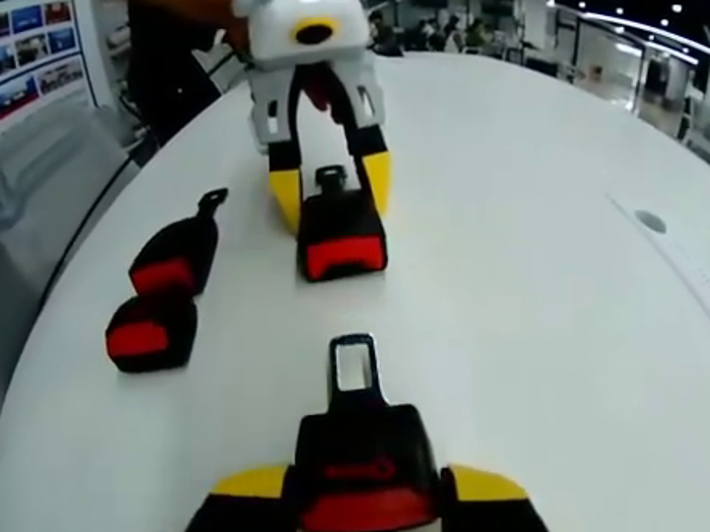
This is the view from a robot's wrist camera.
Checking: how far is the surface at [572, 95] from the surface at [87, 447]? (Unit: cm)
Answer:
116.2 cm
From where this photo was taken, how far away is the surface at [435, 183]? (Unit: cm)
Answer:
28.9 cm
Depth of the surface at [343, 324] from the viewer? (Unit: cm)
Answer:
17.7 cm
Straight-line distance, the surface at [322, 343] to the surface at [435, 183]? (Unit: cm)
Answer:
18.8 cm
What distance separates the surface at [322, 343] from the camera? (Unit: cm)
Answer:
16.8 cm
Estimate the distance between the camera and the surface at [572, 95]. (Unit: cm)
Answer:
73.8 cm
